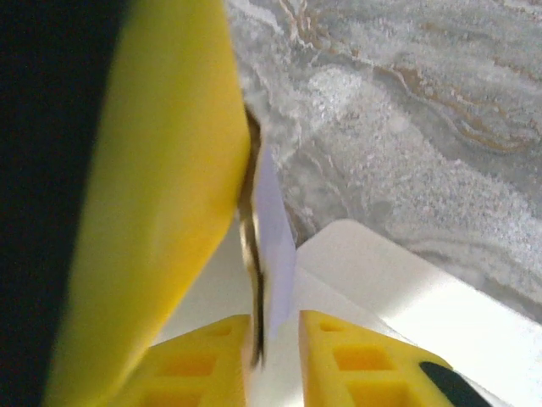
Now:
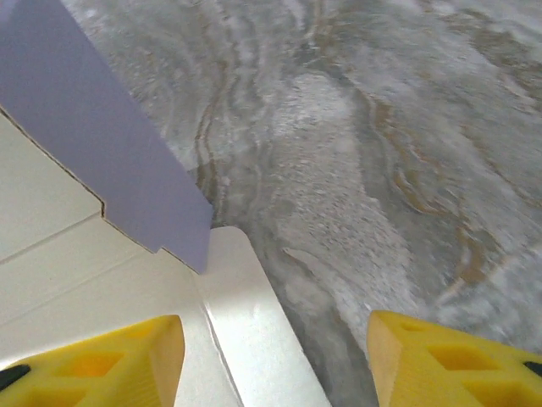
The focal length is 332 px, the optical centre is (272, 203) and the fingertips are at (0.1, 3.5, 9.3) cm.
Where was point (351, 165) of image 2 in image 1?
[417, 139]
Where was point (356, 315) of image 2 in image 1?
[511, 273]
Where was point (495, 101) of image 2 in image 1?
[506, 21]
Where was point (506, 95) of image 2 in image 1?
[511, 12]
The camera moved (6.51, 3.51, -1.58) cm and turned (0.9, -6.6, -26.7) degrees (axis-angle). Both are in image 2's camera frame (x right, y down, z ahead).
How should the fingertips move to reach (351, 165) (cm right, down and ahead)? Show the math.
Match in image 1: (417, 139)
Lens distortion: small
Corrected for the turn = (417, 139) rotated by (-0.9, 6.6, 26.7) degrees = (477, 226)
Parallax in x = 477 - 351 = 126 px
Pixels from centre = 477 - 272 = 205 px
Depth = (focal length · move right - pixels from centre · move ahead) / parallax = (332 · 6.51 - 205 · (-1.58)) / 126 = (2161.32 - (-323.9)) / 126 = 2485.22 / 126 = 19.7 cm
Right of the camera = (x - centre x) · depth / focal length = (351 - 272) · 19.7 / 332 = 4.7 cm
Down from the camera = (y - centre y) · depth / focal length = (165 - 203) · 19.7 / 332 = -2.3 cm
From the fingertips = (right, down, depth) - fingertips = (4.7, -2.3, 19.7) - (0.1, 3.5, 9.3) = (4.6, -5.8, 10.4) cm
Between the fingers? no
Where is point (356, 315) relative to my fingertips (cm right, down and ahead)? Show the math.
Match in image 1: (511, 273)
Lens distortion: small
Corrected for the turn = (511, 273) rotated by (-0.9, 6.6, 26.7) degrees = (509, 404)
Parallax in x = 509 - 356 = 153 px
Pixels from centre = 509 - 272 = 237 px
Depth = (focal length · move right - pixels from centre · move ahead) / parallax = (332 · 6.51 - 237 · (-1.58)) / 153 = (2161.32 - (-374.46)) / 153 = 2535.78 / 153 = 16.6 cm
Right of the camera = (x - centre x) · depth / focal length = (356 - 272) · 16.6 / 332 = 4.2 cm
Down from the camera = (y - centre y) · depth / focal length = (315 - 203) · 16.6 / 332 = 5.6 cm
From the fingertips = (right, down, depth) - fingertips = (4.2, 5.6, 16.6) - (0.1, 3.5, 9.3) = (4.1, 2.1, 7.3) cm
Between the fingers? no
